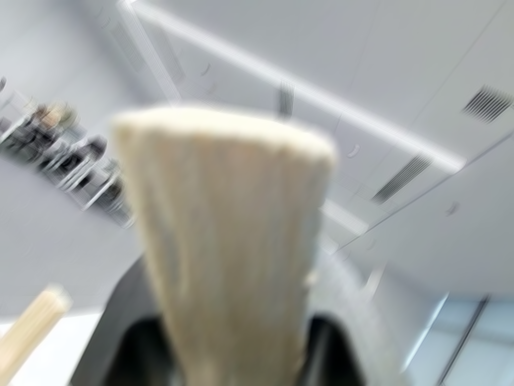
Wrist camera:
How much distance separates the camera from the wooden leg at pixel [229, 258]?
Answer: The wooden leg at pixel [229, 258] sits about 5.6 cm away.
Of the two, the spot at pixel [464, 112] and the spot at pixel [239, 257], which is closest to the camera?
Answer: Looks like the spot at pixel [239, 257].
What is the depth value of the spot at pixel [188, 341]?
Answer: The spot at pixel [188, 341] sits about 6.0 cm away.
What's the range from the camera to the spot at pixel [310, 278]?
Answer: Looks like 6.3 cm.
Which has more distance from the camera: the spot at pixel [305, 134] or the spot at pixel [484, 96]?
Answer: Farther: the spot at pixel [484, 96]
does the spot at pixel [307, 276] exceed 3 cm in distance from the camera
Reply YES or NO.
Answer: YES
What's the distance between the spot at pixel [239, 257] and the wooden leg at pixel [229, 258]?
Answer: Roughly 0.2 cm in a straight line.
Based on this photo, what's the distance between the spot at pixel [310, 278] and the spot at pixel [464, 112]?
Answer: Roughly 225.2 cm in a straight line.
